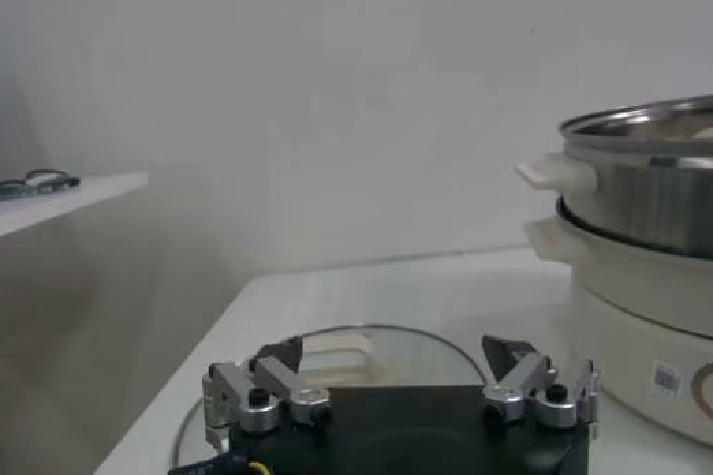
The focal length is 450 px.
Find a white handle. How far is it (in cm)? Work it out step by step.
Position in the image: (562, 174)
Opposite edges: (519, 174), (596, 174)
Apparent size = 596 - 519 = 77 px
Actual size ~ 5.7 cm
Depth = focal length * actual size / apparent size = 450 * 5.7 / 77 = 33.3 cm
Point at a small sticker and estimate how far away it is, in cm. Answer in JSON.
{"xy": [664, 374], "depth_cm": 30.9}
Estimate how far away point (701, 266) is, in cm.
26.6
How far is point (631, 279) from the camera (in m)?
0.313
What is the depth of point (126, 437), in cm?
41.5
